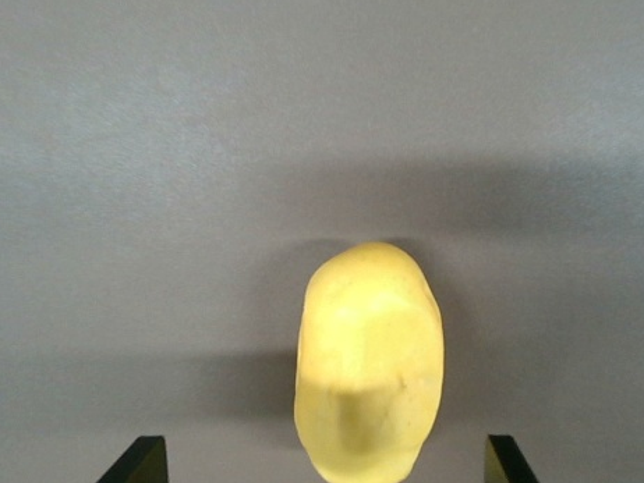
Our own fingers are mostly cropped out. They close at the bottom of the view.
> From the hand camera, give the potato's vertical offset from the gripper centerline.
up by 4.0 cm
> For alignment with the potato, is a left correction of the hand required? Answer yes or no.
no
